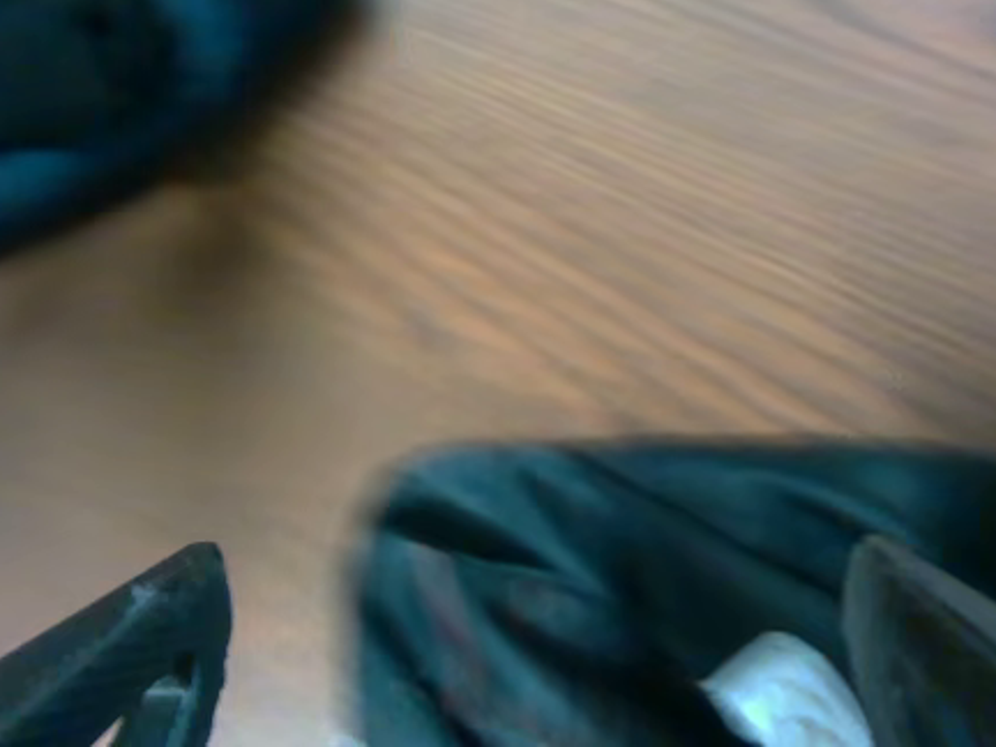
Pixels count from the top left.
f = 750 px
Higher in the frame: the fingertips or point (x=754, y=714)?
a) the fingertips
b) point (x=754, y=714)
a)
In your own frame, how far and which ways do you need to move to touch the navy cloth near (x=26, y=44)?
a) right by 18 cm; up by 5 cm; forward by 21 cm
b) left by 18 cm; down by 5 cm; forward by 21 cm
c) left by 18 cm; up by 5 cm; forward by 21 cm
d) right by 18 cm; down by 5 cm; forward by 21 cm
c)
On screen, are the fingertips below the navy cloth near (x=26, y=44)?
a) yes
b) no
a)
